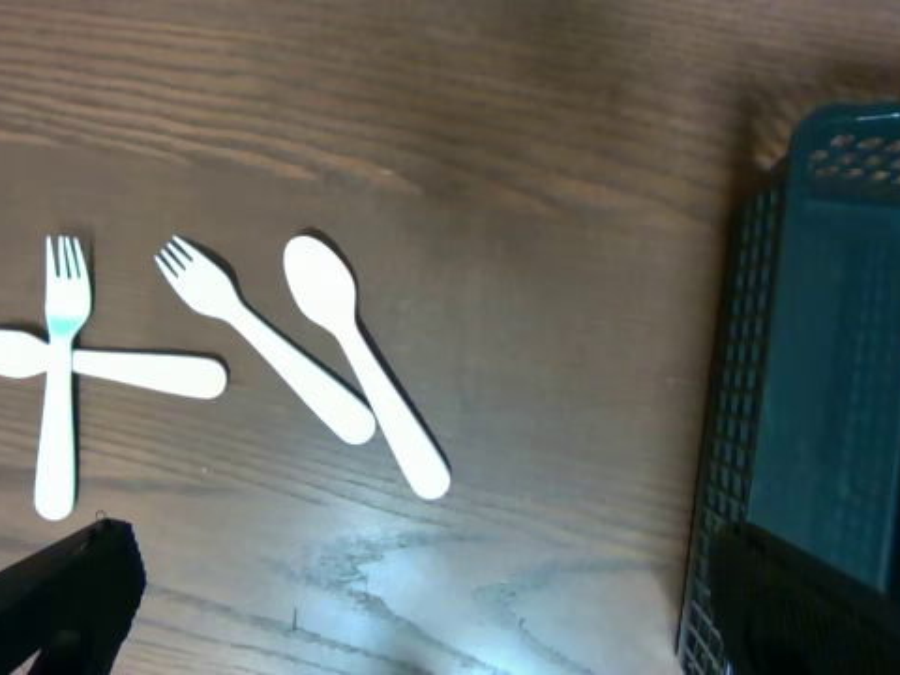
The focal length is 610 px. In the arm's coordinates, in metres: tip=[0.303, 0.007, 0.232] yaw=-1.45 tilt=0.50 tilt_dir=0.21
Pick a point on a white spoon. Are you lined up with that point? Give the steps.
White spoon: pixel (317, 272)
Spot straight below the gripper: (433, 419)
Gap right in the picture ≈ -0.065 m
Gap up in the picture ≈ 0.080 m
Picture right, in the arm's axes = (cos(yaw), sin(yaw)) = (cos(-1.45), sin(-1.45)) = (0.121, -0.993)
Picture up, in the arm's axes = (-sin(yaw), cos(yaw)) = (0.993, 0.121)
Move = gap right * picture right + gap up * picture up = -0.065 * (0.121, -0.993) + 0.080 * (0.993, 0.121) = (0.072, 0.074) m
Goal = tip + move = (0.303, 0.007) + (0.072, 0.074) = (0.375, 0.081) m
Length of the move = sqrt(0.072^2 + 0.074^2) = 0.103 m
Lined up (within 0.02 m)? 0.103 >= 0.02, so no
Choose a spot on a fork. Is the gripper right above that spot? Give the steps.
Fork: pixel (66, 287)
Spot straight below the gripper: (433, 419)
Gap right in the picture ≈ -0.213 m
Gap up in the picture ≈ 0.072 m
Picture right, in the arm's axes = (cos(yaw), sin(yaw)) = (cos(-1.45), sin(-1.45)) = (0.121, -0.993)
Picture up, in the arm's axes = (-sin(yaw), cos(yaw)) = (0.993, 0.121)
Move = gap right * picture right + gap up * picture up = -0.213 * (0.121, -0.993) + 0.072 * (0.993, 0.121) = (0.046, 0.220) m
Goal = tip + move = (0.303, 0.007) + (0.046, 0.220) = (0.349, 0.227) m
Length of the move = sqrt(0.046^2 + 0.220^2) = 0.225 m
Lined up (within 0.02 m)? 0.225 >= 0.02, so no
